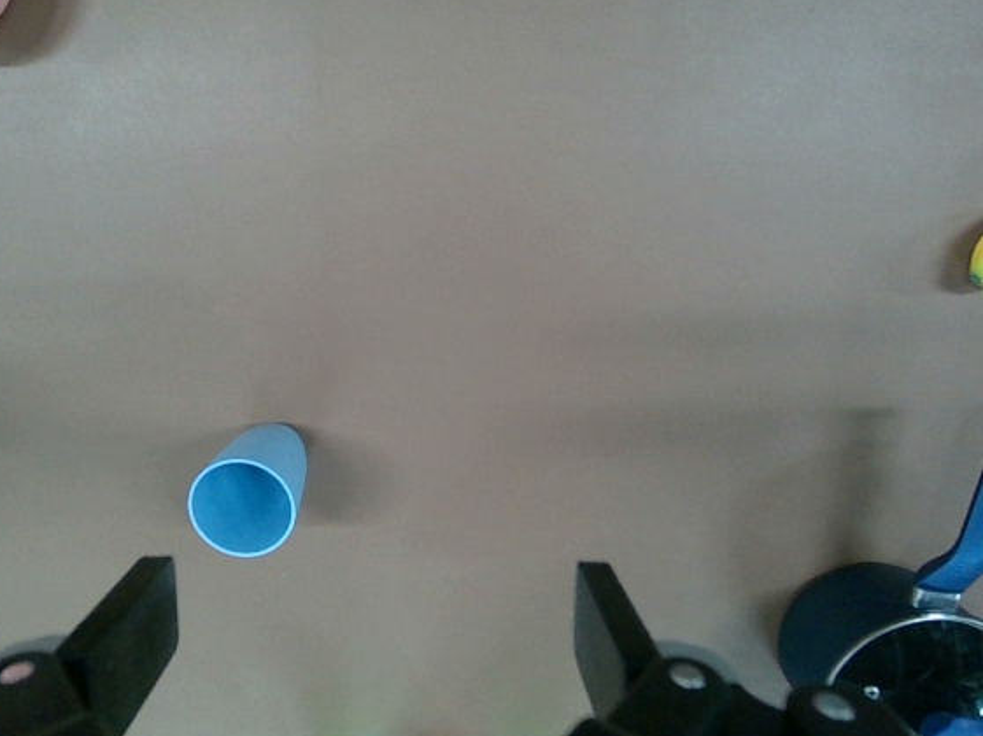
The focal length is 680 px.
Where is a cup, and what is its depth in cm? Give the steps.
Location: (244, 498)
Endpoints: (206, 542), (302, 446)
Apparent span = sqrt((302 - 206)^2 + (542 - 446)^2) = 136 px
True span: about 10.4 cm
Distance = focal length * true span / apparent span = 680 * 10.4 / 136 = 52.0 cm
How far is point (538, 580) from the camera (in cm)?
61.8
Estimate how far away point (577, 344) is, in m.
0.567
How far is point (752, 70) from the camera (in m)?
0.517
